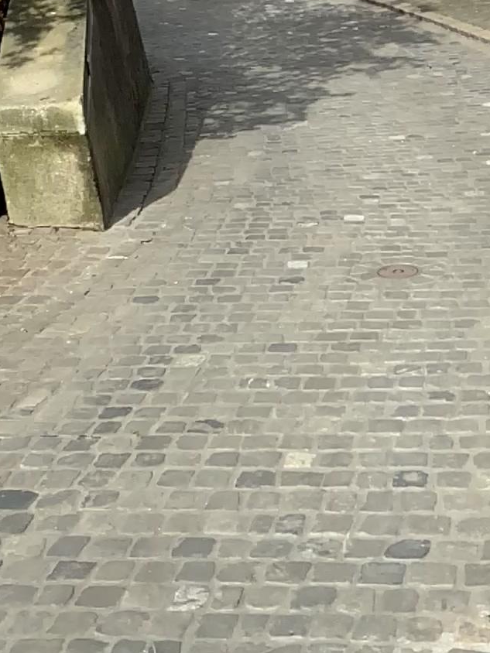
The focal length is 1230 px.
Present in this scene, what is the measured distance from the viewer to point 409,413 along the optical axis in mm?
3517

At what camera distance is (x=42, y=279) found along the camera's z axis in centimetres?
490

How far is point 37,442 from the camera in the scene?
3.57 meters

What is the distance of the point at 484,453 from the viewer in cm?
323

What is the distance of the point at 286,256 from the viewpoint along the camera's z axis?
195 inches

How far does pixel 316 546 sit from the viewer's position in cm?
290

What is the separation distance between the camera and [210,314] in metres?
4.42
